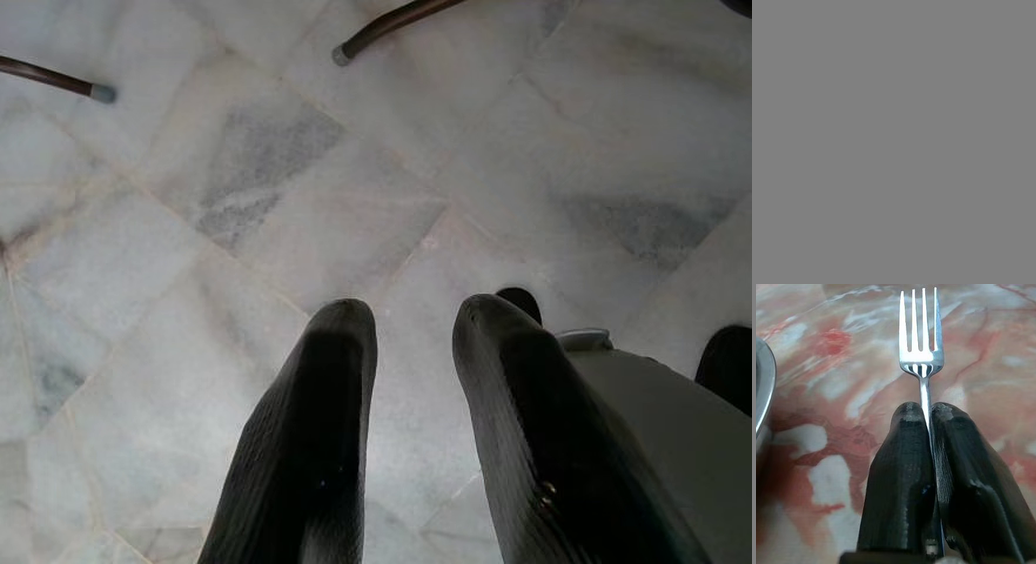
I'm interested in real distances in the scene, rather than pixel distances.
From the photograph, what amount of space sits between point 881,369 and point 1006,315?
123 millimetres

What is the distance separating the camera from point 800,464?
120 mm

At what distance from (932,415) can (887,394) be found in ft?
0.170

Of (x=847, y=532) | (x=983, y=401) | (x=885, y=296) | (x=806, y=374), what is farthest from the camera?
(x=885, y=296)

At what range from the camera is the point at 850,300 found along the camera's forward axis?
0.278 meters

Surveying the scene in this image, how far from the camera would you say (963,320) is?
20.4cm

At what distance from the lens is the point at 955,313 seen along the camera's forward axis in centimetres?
21.4

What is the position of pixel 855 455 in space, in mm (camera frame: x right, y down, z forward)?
(-21, 17, 120)

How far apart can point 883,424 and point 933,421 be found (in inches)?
1.79

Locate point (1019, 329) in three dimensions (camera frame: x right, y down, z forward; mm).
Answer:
(97, -74, 184)

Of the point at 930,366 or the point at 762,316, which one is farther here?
the point at 762,316

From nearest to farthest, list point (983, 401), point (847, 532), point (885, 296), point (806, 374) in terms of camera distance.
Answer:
point (847, 532) → point (983, 401) → point (806, 374) → point (885, 296)

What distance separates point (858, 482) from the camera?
0.360ft

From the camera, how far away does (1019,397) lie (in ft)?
0.438

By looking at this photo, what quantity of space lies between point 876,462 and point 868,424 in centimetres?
6.5

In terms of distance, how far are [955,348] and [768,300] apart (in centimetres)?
30.1

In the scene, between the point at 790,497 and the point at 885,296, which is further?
the point at 885,296

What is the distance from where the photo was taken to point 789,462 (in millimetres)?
122

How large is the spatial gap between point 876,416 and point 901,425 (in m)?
0.060

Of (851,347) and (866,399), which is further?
(851,347)

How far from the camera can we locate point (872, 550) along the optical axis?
6.2 cm

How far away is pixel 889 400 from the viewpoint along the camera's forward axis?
14.3cm

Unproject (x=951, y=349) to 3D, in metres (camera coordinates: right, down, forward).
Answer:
(0.040, -0.054, 0.169)
